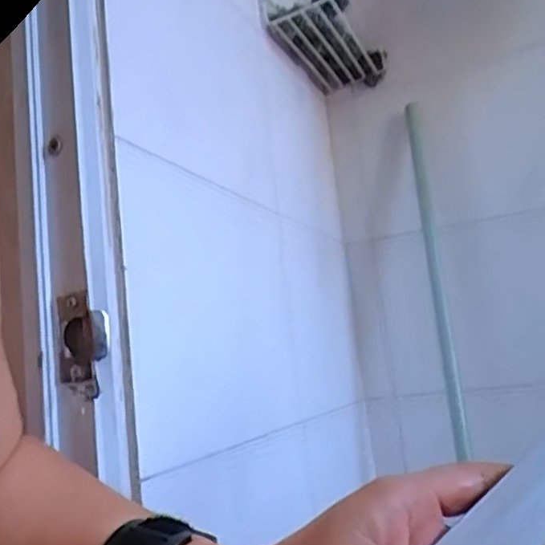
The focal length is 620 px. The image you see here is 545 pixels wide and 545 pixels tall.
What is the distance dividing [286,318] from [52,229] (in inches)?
15.08

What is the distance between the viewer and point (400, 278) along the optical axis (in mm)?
984

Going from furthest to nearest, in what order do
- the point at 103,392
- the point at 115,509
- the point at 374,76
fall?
the point at 374,76 → the point at 103,392 → the point at 115,509

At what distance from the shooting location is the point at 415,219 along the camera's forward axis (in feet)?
3.18

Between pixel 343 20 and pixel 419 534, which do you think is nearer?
pixel 419 534

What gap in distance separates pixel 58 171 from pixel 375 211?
26.04 inches

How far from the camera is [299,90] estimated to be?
0.94 m

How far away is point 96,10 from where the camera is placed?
48.4 centimetres

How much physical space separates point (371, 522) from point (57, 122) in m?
0.35

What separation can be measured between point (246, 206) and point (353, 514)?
59.2 centimetres

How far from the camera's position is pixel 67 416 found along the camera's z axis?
43.0 centimetres

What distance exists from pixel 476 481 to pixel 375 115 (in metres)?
0.82

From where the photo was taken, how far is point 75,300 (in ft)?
1.43

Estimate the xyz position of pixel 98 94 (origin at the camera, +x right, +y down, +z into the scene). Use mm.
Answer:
(-131, -134, 465)

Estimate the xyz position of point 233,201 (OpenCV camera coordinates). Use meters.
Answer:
(-0.053, -0.096, 0.837)

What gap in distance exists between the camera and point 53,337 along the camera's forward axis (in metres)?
0.44

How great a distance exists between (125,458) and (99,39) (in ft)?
1.03

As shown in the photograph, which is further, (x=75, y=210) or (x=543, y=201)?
(x=543, y=201)

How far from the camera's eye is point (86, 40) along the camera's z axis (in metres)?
0.47

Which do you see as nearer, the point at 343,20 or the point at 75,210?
the point at 75,210

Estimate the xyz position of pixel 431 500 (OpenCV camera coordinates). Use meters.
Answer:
(0.065, 0.094, 0.260)

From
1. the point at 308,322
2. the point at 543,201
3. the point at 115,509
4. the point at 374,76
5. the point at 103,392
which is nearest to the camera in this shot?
the point at 115,509

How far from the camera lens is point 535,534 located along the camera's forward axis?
0.26 m
